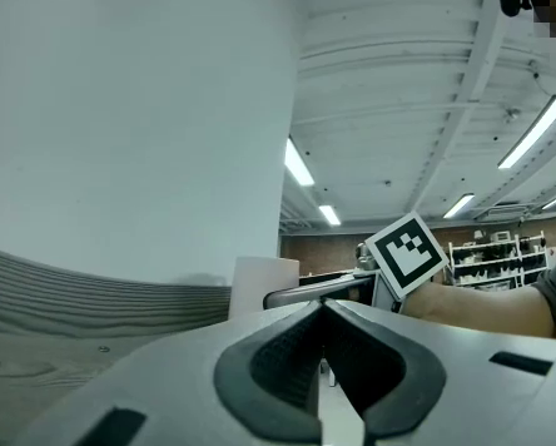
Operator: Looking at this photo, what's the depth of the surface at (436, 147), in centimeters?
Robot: 178.8 centimeters.
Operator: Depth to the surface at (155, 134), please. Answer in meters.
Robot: 0.201 meters.
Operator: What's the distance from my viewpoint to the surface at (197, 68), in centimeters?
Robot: 23.0 centimeters.
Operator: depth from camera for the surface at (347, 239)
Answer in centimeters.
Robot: 466.2 centimeters.
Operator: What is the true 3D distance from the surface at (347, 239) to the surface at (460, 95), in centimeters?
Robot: 400.8 centimeters.
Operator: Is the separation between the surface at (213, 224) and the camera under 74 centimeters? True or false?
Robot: True.
